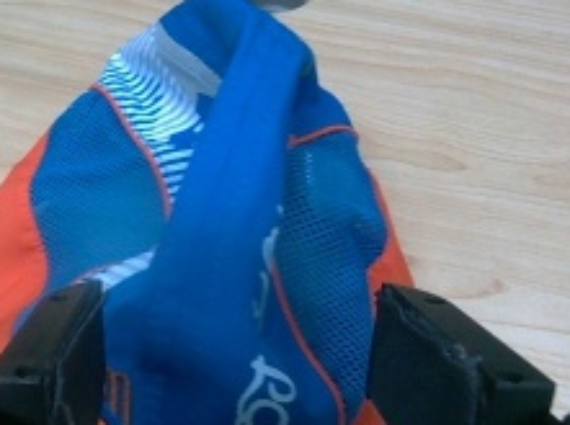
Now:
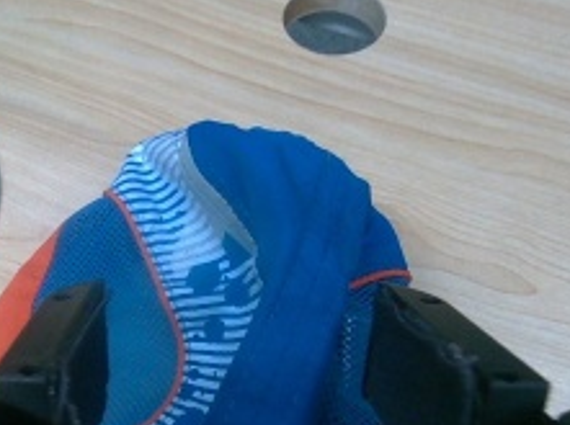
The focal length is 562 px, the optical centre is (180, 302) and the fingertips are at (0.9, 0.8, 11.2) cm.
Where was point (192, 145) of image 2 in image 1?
[167, 28]
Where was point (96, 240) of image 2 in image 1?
[84, 126]
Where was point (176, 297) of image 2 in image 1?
[160, 153]
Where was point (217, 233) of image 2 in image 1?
[192, 100]
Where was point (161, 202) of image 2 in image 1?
[139, 94]
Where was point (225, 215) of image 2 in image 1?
[199, 73]
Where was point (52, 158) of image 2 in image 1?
[34, 103]
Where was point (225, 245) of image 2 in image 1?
[199, 110]
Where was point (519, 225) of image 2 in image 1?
[445, 122]
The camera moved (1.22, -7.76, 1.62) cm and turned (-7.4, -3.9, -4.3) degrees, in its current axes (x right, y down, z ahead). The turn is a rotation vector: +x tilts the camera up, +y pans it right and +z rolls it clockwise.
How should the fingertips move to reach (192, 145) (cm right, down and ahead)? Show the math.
Same point in image 1: (167, 28)
Lens distortion: small
Without the rotation = (167, 28) rotated by (7.4, 3.9, 4.3) degrees = (231, -68)
Parallax in y = -68 − 145 = -213 px
Pixels from centre = -68 − 302 = -370 px
Depth = (focal length × move down − pixels from centre × move ahead) / parallax = (562 × (-7.76) − (-370) × 1.62) / (-213) = (-4361.12 − (-599.4)) / (-213) = -3761.72 / (-213) = 17.7 cm
Right of the camera = (x − centre x) × depth / focal length = (192 − 180) × 17.7 / 562 = 0.4 cm
Down from the camera = (y − centre y) × depth / focal length = (145 − 302) × 17.7 / 562 = -4.9 cm
From the fingertips = (right, down, depth) − fingertips = (0.4, -4.9, 17.7) − (0.9, 0.8, 11.2) = (-0.5, -5.7, 6.5) cm
Between the fingers? no
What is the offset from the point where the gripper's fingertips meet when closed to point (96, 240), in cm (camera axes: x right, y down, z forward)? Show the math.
Same point in image 1: (84, 126)
Lens distortion: small
Without the rotation = (84, 126) rotated by (7.4, 3.9, 4.3) degrees = (136, 39)
Parallax in y = 39 − 240 = -201 px
Pixels from centre = 39 − 302 = -263 px
Depth = (focal length × move down − pixels from centre × move ahead) / parallax = (562 × (-7.76) − (-263) × 1.62) / (-201) = (-4361.12 − (-426.06)) / (-201) = -3935.06 / (-201) = 19.6 cm
Right of the camera = (x − centre x) × depth / focal length = (96 − 180) × 19.6 / 562 = -2.9 cm
Down from the camera = (y − centre y) × depth / focal length = (240 − 302) × 19.6 / 562 = -2.2 cm
From the fingertips = (right, down, depth) − fingertips = (-2.9, -2.2, 19.6) − (0.9, 0.8, 11.2) = (-3.8, -3.0, 8.4) cm
Between the fingers? no
